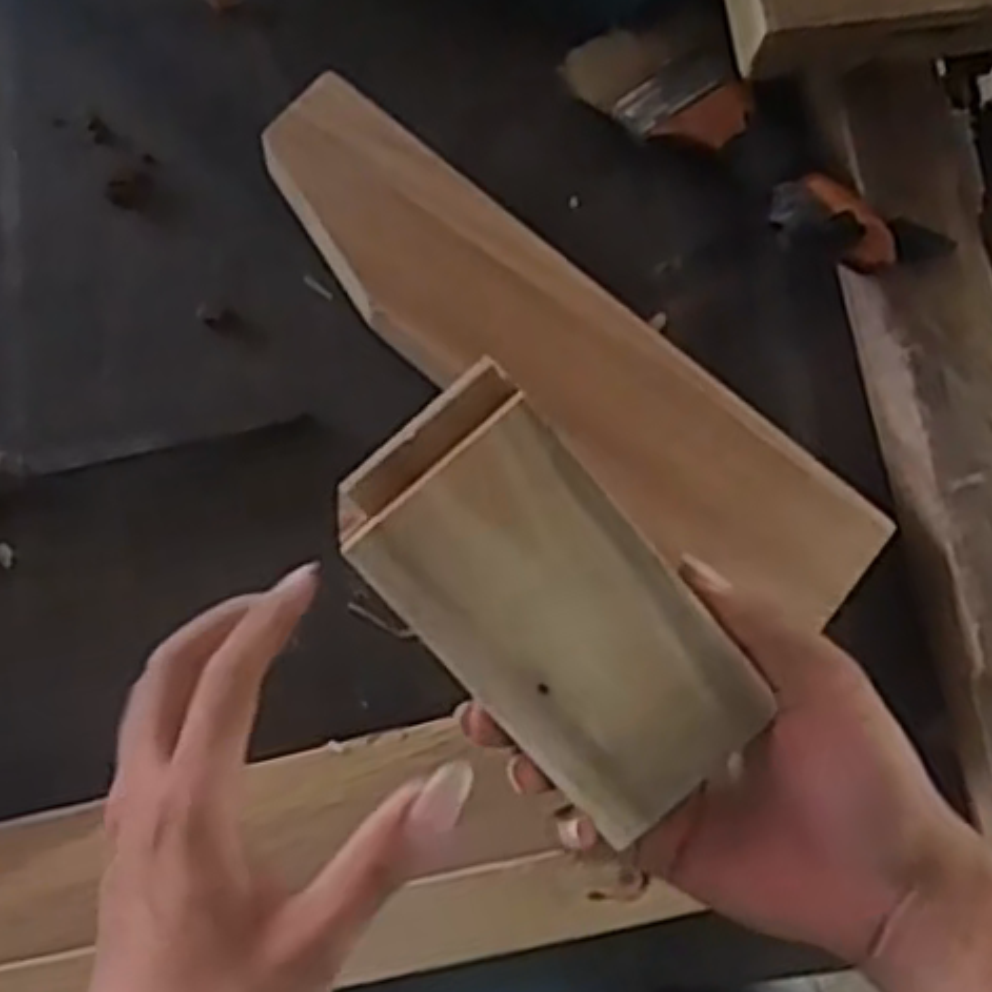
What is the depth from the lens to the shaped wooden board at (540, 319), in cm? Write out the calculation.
Edge pixels: (262, 132), (845, 601)
Actual size parallel to the image plane ~ 33.6 cm
Apparent size = sqrt((845 - 262)**2 + (601 - 132)**2) = 748 px
Focal length ~ 1290 px
Distance from the camera = focal length * actual size / apparent size = 1290 * 33.6 / 748 = 57.9 cm
